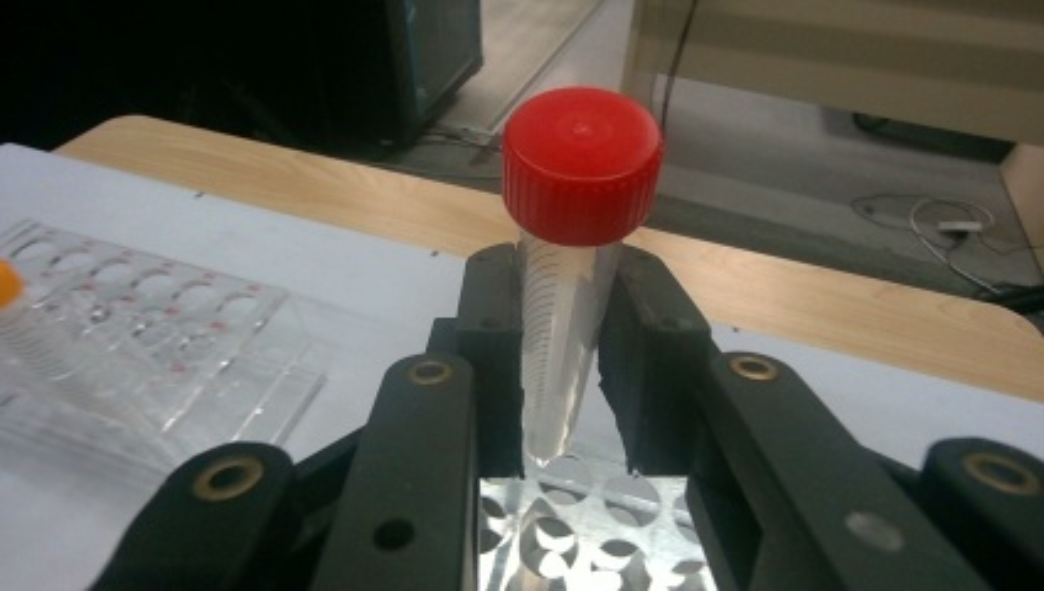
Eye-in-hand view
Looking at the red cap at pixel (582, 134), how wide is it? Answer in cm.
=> Just about 1.7 centimetres.
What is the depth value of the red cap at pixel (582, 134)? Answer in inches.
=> The depth is 2.4 inches.
